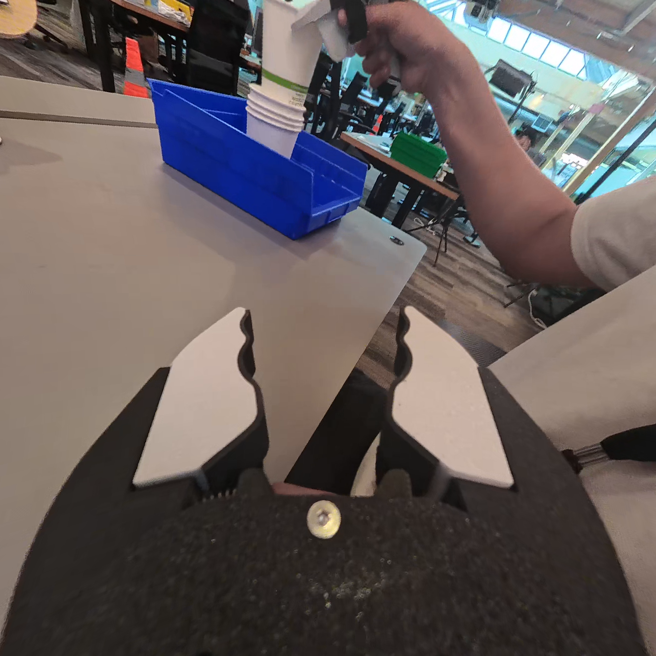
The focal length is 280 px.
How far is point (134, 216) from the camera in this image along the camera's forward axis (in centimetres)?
32.3

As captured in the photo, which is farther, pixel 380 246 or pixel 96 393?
pixel 380 246

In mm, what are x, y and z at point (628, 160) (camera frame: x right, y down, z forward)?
(4342, -2419, 3981)

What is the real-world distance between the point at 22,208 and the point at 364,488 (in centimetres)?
40.7

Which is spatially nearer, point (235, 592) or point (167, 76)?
point (235, 592)

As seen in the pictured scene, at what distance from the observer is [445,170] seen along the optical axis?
1.478 m

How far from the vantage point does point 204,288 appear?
28.0cm

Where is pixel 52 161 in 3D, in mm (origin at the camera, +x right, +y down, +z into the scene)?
(-343, -208, 343)

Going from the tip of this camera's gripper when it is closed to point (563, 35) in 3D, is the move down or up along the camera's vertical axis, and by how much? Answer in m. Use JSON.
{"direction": "up", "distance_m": 4.616}

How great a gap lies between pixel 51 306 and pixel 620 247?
519 millimetres

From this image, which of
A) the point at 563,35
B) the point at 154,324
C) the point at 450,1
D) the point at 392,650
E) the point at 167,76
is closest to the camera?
the point at 392,650

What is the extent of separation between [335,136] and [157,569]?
334.2cm

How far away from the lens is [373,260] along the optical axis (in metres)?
0.470

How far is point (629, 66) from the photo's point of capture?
411.9 centimetres

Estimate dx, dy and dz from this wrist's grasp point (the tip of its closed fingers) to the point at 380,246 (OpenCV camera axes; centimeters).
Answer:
(10.0, -14.5, 38.0)

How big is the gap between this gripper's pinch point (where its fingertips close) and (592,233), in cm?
34.7

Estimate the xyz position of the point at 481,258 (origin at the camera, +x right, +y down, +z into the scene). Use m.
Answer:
(1.855, -0.835, 3.323)

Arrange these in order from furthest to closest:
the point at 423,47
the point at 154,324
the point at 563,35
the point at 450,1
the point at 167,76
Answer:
the point at 450,1 → the point at 563,35 → the point at 167,76 → the point at 423,47 → the point at 154,324

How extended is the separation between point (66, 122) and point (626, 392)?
0.749 metres

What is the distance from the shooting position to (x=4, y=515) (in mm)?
129

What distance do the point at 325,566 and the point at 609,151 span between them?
6990mm

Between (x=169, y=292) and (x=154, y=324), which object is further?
(x=169, y=292)

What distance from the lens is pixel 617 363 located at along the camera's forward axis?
19.0cm

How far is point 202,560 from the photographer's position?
0.044m

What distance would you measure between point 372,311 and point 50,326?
304 millimetres

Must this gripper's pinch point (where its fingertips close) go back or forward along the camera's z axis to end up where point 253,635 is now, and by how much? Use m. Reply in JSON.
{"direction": "back", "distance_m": 0.106}

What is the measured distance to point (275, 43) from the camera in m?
0.362
